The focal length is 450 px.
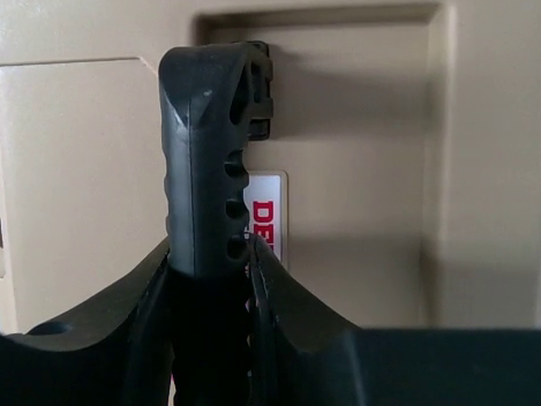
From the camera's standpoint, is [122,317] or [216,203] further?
[216,203]

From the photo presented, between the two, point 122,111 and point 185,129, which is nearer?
point 185,129

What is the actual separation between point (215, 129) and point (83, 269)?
0.09m

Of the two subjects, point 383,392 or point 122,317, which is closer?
point 383,392

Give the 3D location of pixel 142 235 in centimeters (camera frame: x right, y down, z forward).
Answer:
(-4.4, 1.1, 15.4)

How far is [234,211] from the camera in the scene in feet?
0.35

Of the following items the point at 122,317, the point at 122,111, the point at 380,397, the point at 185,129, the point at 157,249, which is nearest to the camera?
the point at 380,397

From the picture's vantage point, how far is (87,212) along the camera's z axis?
154mm

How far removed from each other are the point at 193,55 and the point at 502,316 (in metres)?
0.13

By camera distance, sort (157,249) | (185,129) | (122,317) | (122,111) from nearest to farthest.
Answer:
(122,317)
(185,129)
(157,249)
(122,111)

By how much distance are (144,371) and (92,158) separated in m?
0.09

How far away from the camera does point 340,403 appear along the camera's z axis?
0.03 meters

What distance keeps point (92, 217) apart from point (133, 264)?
0.071 feet

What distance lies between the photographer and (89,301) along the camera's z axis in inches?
3.39

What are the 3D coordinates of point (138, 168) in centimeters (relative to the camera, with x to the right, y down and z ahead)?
(-4.5, -1.2, 15.0)

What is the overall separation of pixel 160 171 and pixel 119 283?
0.197ft

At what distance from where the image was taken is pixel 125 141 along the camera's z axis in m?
0.15

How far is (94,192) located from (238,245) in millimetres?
71

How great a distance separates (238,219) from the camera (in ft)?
0.34

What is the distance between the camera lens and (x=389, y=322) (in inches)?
6.69

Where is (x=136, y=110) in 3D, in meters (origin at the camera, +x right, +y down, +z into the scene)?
(-0.045, -0.031, 0.147)

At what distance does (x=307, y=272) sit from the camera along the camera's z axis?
0.17 m

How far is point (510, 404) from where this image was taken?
3.2 centimetres
